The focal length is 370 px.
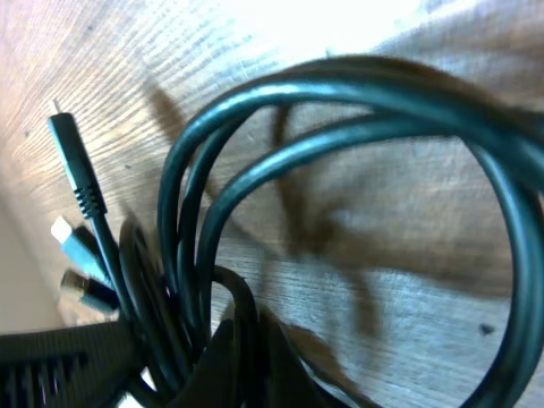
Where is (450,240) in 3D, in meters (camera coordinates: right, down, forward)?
(0.039, 0.008, 0.083)

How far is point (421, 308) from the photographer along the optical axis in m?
0.10

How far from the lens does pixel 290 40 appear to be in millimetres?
90

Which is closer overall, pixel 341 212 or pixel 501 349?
pixel 501 349

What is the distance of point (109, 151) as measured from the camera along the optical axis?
193 mm

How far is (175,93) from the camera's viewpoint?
0.428 feet

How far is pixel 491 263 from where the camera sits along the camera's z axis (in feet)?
0.26

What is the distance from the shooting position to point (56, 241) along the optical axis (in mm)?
402

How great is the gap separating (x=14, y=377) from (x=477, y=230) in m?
0.14

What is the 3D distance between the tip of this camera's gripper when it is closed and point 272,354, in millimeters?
22

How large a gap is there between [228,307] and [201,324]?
47 millimetres

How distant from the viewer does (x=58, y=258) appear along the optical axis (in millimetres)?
436

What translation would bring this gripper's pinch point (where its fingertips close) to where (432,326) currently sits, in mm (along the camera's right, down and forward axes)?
(46, -3, 1)

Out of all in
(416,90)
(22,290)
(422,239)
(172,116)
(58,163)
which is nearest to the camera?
(416,90)

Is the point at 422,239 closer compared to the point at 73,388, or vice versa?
the point at 422,239

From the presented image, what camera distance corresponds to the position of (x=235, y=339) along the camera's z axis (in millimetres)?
80

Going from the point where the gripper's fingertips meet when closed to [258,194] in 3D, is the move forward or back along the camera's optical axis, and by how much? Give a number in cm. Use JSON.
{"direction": "forward", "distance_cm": 2.7}

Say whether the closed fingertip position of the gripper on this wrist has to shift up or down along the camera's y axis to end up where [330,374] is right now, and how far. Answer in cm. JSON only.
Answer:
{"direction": "down", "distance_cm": 2.8}

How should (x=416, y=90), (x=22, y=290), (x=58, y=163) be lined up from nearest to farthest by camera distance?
(x=416, y=90)
(x=58, y=163)
(x=22, y=290)

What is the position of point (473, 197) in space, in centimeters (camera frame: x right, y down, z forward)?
(4.1, -0.1, 7.6)

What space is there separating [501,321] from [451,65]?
0.06 meters

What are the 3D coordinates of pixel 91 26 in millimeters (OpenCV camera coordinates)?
(-78, -76, 152)

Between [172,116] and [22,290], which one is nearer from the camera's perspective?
[172,116]

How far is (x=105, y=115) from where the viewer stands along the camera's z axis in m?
0.18

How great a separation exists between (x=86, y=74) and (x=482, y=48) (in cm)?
17.1

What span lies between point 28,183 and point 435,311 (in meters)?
0.41

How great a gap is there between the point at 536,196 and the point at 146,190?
6.20 inches
